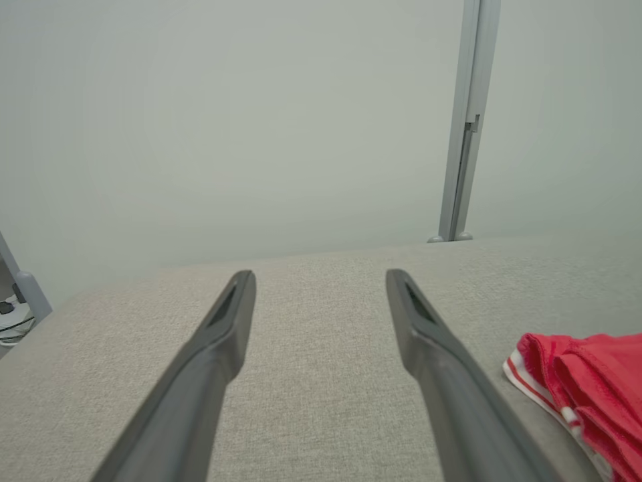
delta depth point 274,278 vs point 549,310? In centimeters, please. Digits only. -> 10.5
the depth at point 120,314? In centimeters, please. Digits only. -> 35.8
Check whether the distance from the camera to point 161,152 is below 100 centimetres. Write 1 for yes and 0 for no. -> 1
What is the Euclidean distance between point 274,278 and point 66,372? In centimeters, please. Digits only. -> 21.7
